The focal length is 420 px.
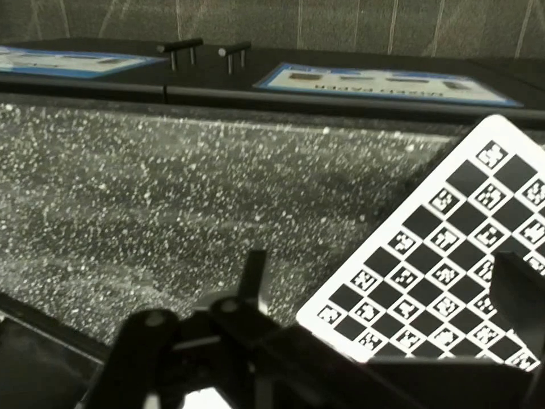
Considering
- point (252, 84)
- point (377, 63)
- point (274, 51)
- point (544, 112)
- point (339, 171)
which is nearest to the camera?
point (339, 171)

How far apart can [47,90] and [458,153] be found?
44.1 cm

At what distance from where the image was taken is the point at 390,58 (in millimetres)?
845

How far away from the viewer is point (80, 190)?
31.7cm

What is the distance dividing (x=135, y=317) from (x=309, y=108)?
36.3 cm

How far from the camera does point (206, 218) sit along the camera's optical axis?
30.9cm

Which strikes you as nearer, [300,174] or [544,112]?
[300,174]

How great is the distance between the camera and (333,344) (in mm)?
319

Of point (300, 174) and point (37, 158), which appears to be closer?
point (300, 174)

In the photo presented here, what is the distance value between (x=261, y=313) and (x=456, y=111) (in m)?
0.379

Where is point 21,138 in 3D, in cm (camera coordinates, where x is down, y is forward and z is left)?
(-4.6, 30.6, 17.5)

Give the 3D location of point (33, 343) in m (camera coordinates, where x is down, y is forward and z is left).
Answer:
(0.120, 0.373, 0.204)

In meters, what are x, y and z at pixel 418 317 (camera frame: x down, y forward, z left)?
(0.084, 0.301, -0.108)

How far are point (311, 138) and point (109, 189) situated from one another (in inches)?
6.04

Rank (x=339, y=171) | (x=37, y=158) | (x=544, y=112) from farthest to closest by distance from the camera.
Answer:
(x=544, y=112) > (x=37, y=158) > (x=339, y=171)

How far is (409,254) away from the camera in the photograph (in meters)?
0.283

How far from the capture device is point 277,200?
0.963ft

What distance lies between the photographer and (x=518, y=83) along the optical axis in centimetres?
56.8

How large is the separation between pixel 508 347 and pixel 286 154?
0.219m

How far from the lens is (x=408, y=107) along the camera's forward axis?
422mm

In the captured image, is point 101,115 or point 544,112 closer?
point 101,115

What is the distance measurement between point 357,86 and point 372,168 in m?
0.259

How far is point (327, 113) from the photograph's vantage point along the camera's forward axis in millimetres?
439
